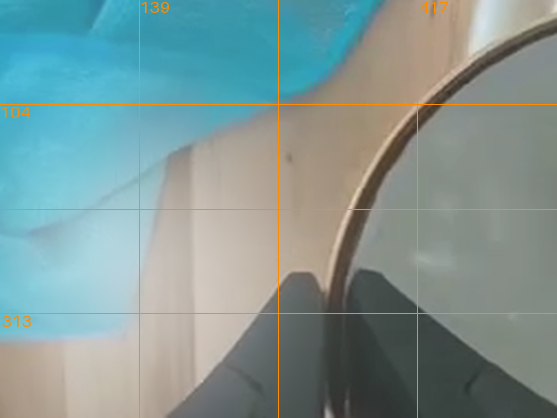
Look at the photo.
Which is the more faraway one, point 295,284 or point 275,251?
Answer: point 275,251
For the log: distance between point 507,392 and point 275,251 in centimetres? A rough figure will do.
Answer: 16
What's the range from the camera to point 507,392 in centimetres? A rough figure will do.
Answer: 7
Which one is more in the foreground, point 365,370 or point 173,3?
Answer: point 365,370
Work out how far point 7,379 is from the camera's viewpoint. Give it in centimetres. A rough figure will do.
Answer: 24
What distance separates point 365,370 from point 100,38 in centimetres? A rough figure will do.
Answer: 14
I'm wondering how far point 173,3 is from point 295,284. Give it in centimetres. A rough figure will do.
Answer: 12
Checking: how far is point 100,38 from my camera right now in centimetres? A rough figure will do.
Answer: 20
